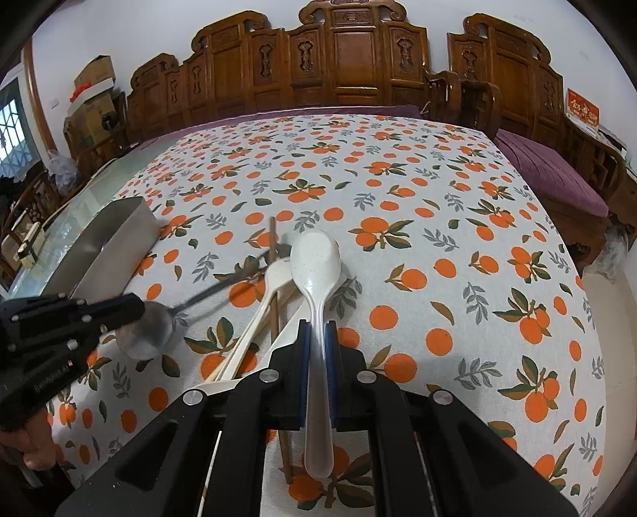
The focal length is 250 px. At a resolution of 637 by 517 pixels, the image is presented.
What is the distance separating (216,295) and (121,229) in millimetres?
146

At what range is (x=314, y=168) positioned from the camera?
328 millimetres

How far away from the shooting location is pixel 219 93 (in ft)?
3.517

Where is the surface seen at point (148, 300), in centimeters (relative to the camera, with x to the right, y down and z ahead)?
(-17.0, 3.2, 20.5)

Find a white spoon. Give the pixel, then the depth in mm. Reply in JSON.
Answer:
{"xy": [316, 259], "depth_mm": 146}

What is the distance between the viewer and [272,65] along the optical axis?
93.2 centimetres

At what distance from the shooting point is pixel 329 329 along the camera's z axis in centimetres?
11.2

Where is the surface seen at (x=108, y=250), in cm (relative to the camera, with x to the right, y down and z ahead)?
(-22.3, -1.9, 19.2)

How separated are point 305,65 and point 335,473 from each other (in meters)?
1.382

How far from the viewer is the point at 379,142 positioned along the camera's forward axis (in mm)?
376

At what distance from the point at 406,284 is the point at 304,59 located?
1268mm

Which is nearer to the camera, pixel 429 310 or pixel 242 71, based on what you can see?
pixel 429 310

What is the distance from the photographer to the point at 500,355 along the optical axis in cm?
13.5

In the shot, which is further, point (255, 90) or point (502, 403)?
point (255, 90)

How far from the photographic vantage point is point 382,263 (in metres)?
0.203

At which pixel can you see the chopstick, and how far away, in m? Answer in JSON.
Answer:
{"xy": [274, 317], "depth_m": 0.175}

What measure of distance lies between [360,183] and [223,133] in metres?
0.459

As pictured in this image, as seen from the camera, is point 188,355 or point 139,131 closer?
point 188,355

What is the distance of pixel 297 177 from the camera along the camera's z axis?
1.034 ft

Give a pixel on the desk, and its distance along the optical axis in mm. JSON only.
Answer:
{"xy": [438, 222], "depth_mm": 230}
